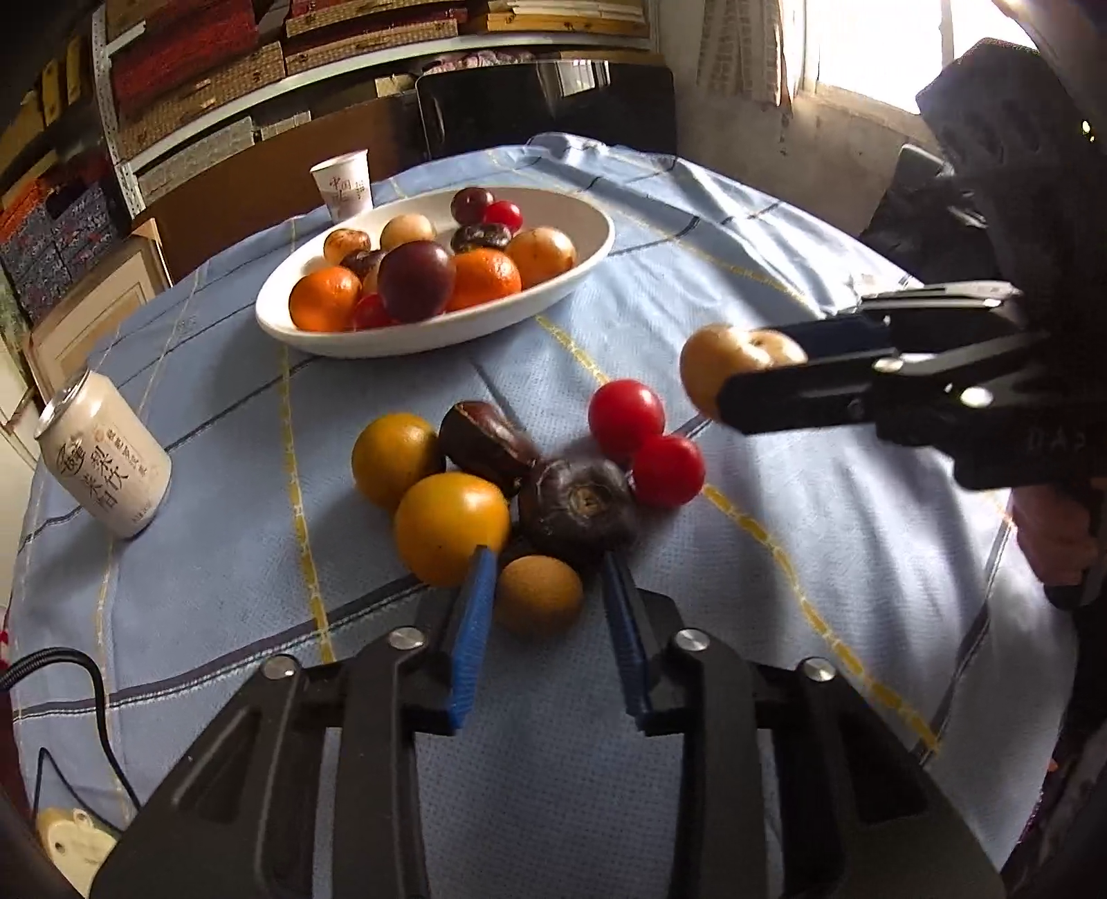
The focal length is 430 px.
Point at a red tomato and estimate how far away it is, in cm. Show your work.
Pixel: (624, 410)
Edge pixels: (596, 439), (653, 391)
Size in pixels = sqrt((653 - 596)^2 + (439 - 391)^2) = 75 px
Actual size: about 3.0 cm
Depth = focal length * actual size / size in pixels = 430 * 3.0 / 75 = 17.2 cm
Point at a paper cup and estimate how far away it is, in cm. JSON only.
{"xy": [344, 176], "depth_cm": 36.9}
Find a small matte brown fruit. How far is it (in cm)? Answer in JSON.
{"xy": [540, 594], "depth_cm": 11.2}
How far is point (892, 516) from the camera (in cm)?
14.0
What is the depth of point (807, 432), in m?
0.175
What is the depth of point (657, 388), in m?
0.201
